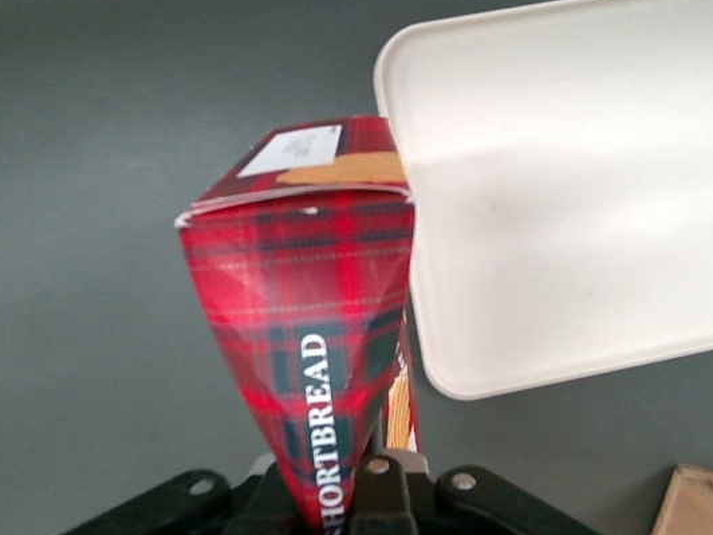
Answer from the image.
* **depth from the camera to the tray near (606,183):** 0.359 metres
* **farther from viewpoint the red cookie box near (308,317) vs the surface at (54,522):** The surface at (54,522)
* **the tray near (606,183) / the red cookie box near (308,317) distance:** 0.335 metres
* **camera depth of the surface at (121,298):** 0.371 metres
